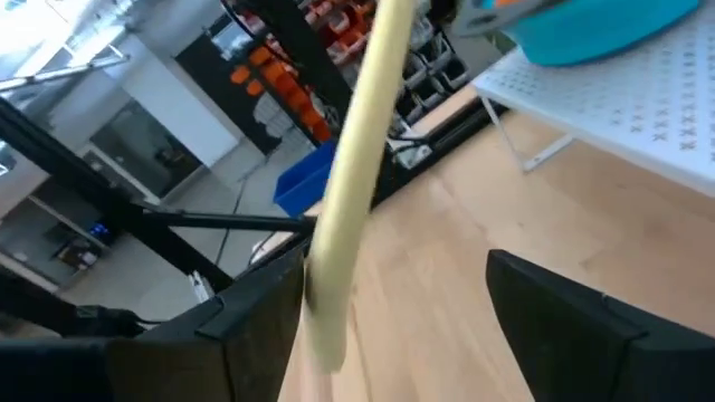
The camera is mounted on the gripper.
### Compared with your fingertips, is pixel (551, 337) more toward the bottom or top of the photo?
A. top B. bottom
B

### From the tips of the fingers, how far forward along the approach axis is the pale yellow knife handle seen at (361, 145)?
1.8 cm

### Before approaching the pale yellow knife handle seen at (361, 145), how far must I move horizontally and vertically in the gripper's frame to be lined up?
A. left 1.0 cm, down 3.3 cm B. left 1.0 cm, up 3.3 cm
B

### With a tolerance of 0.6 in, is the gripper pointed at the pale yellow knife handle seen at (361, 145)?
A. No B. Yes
A

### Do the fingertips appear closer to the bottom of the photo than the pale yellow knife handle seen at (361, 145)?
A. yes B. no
A

